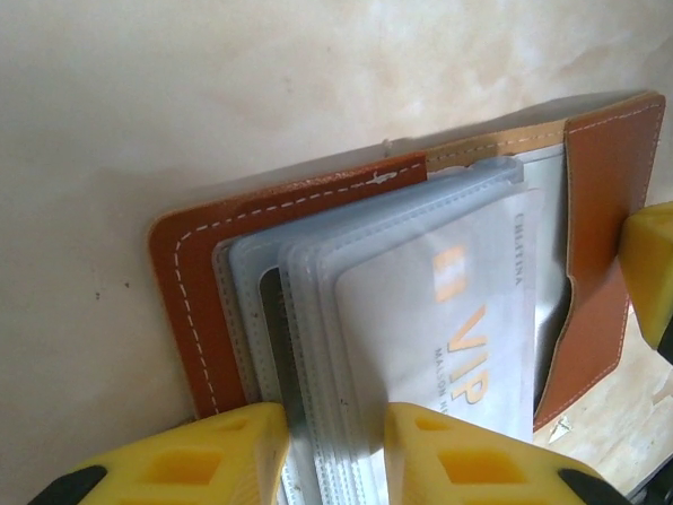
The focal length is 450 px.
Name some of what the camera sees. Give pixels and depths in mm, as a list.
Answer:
- grey-blue sleeves [313,279]: 76 mm
- credit cards [459,325]: 97 mm

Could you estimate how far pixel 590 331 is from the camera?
15.4cm

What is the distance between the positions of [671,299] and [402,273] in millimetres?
89

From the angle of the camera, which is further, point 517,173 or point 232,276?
point 517,173

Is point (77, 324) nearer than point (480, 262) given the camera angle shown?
Yes

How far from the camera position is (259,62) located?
7.3 cm

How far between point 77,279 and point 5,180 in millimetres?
17

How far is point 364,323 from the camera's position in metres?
0.082

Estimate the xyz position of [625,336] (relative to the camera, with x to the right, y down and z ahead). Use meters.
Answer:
(0.121, 0.035, 0.187)

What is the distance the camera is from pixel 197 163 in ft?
0.239

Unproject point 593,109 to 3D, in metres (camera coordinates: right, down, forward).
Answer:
(0.073, -0.041, 0.127)

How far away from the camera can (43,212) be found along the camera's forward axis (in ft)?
0.207

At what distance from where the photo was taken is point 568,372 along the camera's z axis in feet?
0.504

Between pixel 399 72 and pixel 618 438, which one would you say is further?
pixel 618 438

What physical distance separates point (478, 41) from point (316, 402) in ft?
0.275

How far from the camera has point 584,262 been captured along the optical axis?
137 millimetres

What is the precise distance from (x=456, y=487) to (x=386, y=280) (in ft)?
0.117

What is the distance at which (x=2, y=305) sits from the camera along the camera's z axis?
0.064 metres
